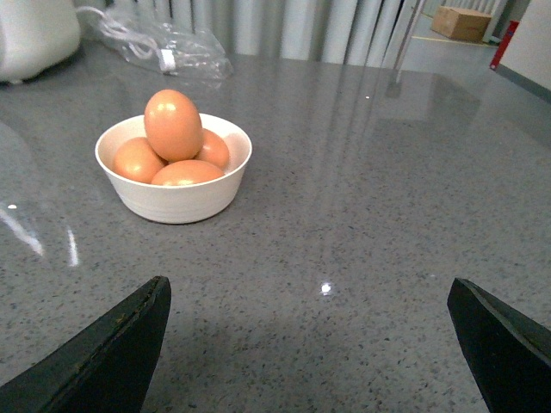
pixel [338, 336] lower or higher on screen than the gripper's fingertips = lower
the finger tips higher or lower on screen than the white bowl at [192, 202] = lower
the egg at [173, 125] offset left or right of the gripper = 3 inches left
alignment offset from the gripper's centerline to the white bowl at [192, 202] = 3 inches left; 2 inches down
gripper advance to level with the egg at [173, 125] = 7 inches
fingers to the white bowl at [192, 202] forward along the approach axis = 5 inches
